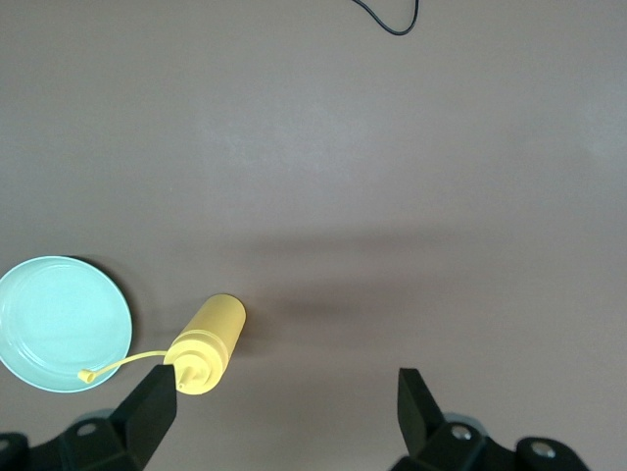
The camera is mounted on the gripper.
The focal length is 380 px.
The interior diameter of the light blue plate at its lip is 188 mm.
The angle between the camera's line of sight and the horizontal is 82°.
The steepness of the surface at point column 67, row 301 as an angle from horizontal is 2°.
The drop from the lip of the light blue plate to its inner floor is 16 mm.
